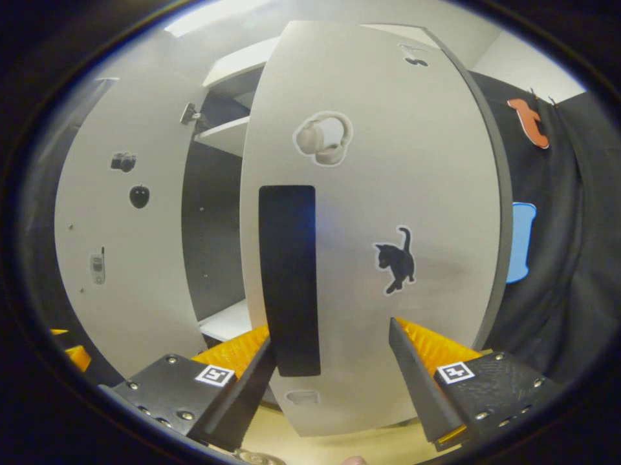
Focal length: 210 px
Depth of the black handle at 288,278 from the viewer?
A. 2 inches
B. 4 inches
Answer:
B.
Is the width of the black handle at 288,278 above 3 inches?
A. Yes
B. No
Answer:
B.
